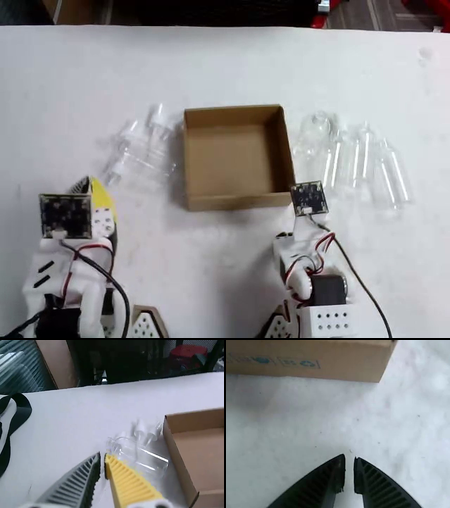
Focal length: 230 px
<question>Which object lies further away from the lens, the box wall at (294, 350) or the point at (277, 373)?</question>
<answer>point at (277, 373)</answer>
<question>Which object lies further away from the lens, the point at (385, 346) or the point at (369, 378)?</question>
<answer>point at (369, 378)</answer>
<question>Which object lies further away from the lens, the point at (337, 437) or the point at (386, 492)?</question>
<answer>point at (337, 437)</answer>
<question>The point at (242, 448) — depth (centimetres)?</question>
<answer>15.2</answer>
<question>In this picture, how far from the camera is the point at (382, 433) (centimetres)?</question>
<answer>14.4</answer>
